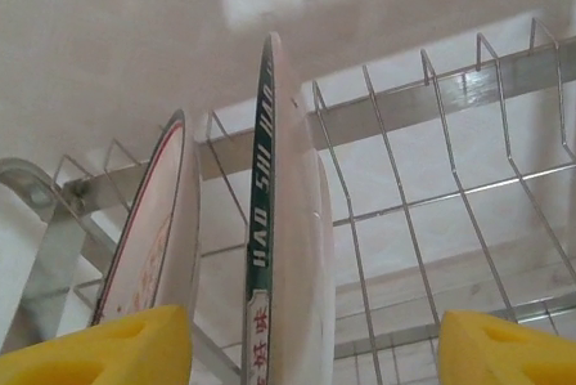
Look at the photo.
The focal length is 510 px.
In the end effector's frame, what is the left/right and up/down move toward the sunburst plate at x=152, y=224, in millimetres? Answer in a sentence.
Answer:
It's 80 mm to the left and 68 mm down in the gripper's frame.
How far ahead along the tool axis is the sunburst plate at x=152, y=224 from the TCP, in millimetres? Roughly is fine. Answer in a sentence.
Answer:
The sunburst plate at x=152, y=224 is 135 mm ahead.
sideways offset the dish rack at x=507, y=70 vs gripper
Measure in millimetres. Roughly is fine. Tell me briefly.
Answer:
Close to 104 mm to the right.
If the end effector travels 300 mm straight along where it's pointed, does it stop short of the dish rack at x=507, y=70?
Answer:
No.
